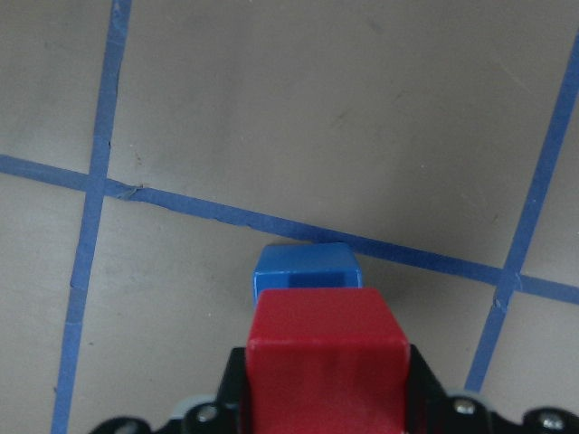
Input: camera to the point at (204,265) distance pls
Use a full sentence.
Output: Looking through the camera, the point at (204,265) is about 239 mm away.
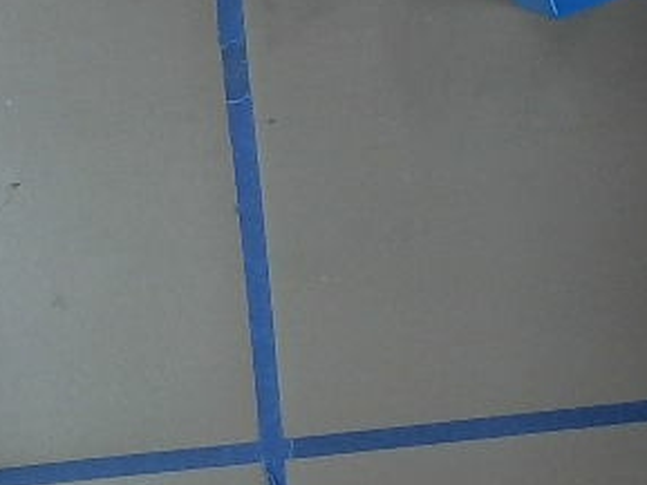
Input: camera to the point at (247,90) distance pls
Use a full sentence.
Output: Looking through the camera, the point at (247,90) is about 408 mm away.
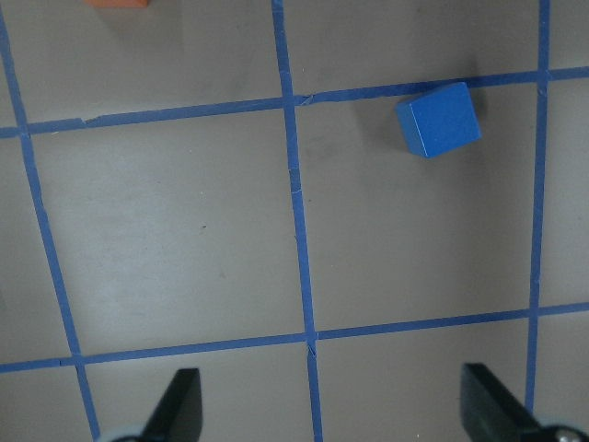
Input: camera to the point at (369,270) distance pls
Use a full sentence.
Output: Looking through the camera, the point at (369,270) is about 435 mm away.
